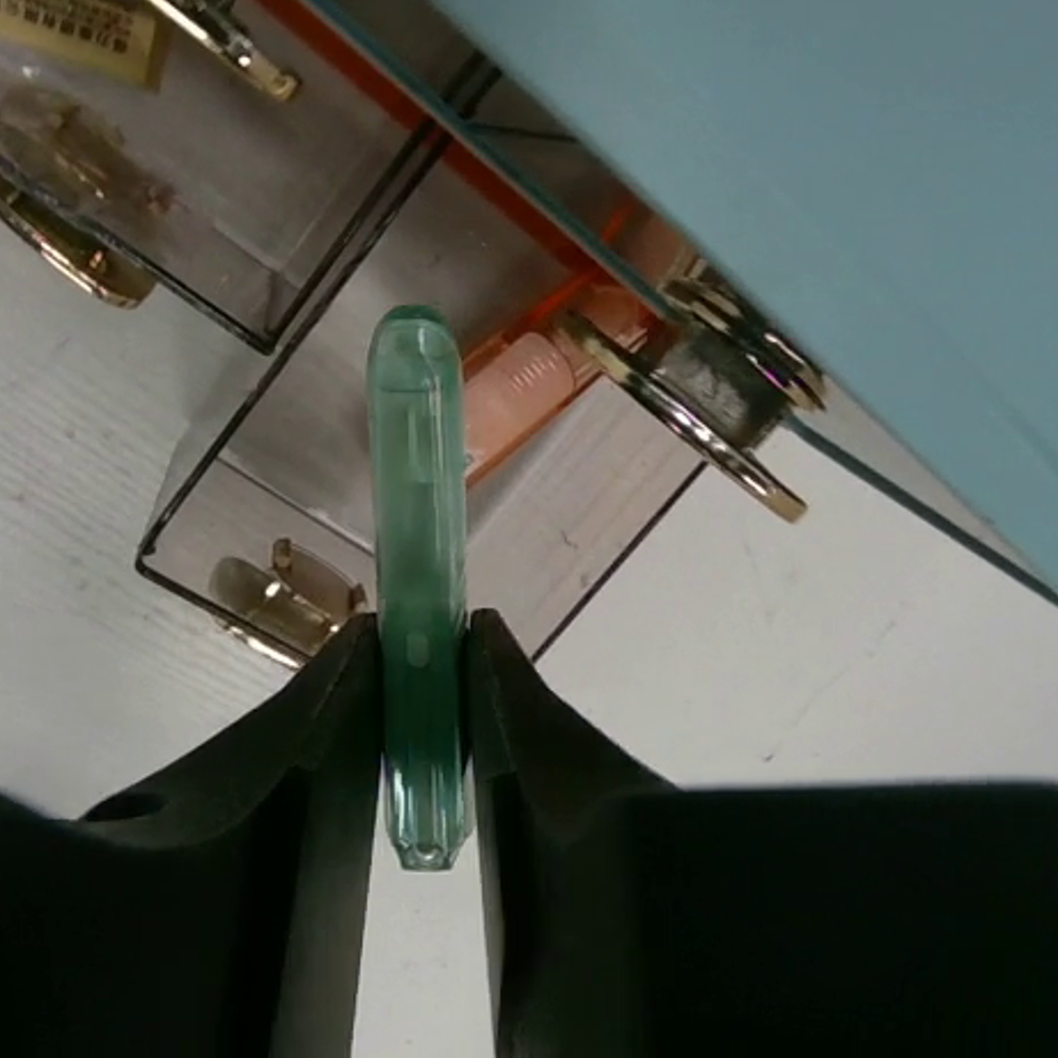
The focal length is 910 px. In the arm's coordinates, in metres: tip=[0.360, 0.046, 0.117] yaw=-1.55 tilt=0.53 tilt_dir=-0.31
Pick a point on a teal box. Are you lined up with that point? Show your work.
Teal box: at (868, 164)
Where the gripper would land: (427, 631)
Error right in the image ≈ 0.030 m
Error up in the image ≈ 0.071 m
Image right, in the arm's axes = (cos(yaw), sin(yaw)) = (cos(-1.55), sin(-1.55)) = (0.021, -1.000)
Image up, in the arm's axes = (-sin(yaw), cos(yaw)) = (1.000, 0.021)
Move = error right × image right + error up × image up = 0.030 × (0.021, -1.000) + 0.071 × (1.000, 0.021) = (0.072, -0.029) m
New position = tip + move = (0.360, 0.046) + (0.072, -0.029) = (0.432, 0.017) m
Length of the move = √(0.072² + (-0.029)²) = 0.078 m
Lined up (within 0.02 m)? 0.078 ≥ 0.02, so no
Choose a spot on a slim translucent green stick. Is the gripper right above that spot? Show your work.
Slim translucent green stick: at (414, 533)
Where the gripper would land: (427, 631)
Error right in the image ≈ -0.004 m
Error up in the image ≈ 0.022 m
Image right, in the arm's axes = (cos(yaw), sin(yaw)) = (cos(-1.55), sin(-1.55)) = (0.021, -1.000)
Image up, in the arm's axes = (-sin(yaw), cos(yaw)) = (1.000, 0.021)
Move = error right × image right + error up × image up = -0.004 × (0.021, -1.000) + 0.022 × (1.000, 0.021) = (0.022, 0.004) m
New position = tip + move = (0.360, 0.046) + (0.022, 0.004) = (0.382, 0.050) m
Length of the move = √(0.022² + 0.004²) = 0.022 m
Lined up (within 0.02 m)? 0.022 ≥ 0.02, so no
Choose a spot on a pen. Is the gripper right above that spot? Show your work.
Pen: at (414, 579)
Where the gripper would land: (427, 631)
Error right in the image ≈ -0.004 m
Error up in the image ≈ 0.016 m
Image right, in the arm's axes = (cos(yaw), sin(yaw)) = (cos(-1.55), sin(-1.55)) = (0.021, -1.000)
Image up, in the arm's axes = (-sin(yaw), cos(yaw)) = (1.000, 0.021)
Move = error right × image right + error up × image up = -0.004 × (0.021, -1.000) + 0.016 × (1.000, 0.021) = (0.016, 0.004) m
New position = tip + move = (0.360, 0.046) + (0.016, 0.004) = (0.376, 0.050) m
Length of the move = √(0.016² + 0.004²) = 0.016 m
Lined up (within 0.02 m)? 0.016 < 0.02, so yes
